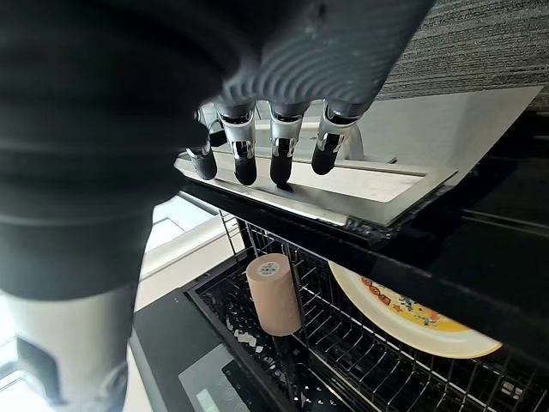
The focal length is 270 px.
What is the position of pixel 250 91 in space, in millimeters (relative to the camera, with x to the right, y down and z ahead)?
(-3, -36, 74)

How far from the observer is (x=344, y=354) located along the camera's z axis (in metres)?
0.390

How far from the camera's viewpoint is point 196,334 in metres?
0.435

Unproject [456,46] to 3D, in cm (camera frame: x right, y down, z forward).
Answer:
(39.6, -35.5, 54.4)

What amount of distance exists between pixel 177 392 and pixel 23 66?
15.59 inches

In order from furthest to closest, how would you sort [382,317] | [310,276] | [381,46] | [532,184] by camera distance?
1. [310,276]
2. [382,317]
3. [532,184]
4. [381,46]

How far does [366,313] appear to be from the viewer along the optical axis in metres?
0.364

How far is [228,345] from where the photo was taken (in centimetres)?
41.1

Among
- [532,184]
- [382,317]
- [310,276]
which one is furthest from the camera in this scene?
[310,276]

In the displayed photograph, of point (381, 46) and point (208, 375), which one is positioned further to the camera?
point (208, 375)

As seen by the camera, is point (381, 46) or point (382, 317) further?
point (382, 317)

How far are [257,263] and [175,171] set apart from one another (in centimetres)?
38.1

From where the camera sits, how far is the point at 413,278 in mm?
129

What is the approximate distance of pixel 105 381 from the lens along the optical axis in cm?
6.4

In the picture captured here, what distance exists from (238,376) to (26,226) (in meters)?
0.382

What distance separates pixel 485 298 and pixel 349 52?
11.5 cm

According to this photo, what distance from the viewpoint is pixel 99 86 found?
0.145 feet

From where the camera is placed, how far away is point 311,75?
0.227 ft

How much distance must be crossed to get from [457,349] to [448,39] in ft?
1.966

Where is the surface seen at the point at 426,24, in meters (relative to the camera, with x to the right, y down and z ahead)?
(0.352, -0.420, 0.571)

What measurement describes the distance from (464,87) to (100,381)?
755 millimetres

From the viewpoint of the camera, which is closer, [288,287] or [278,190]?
[278,190]

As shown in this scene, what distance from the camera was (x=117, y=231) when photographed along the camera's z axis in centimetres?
5.6
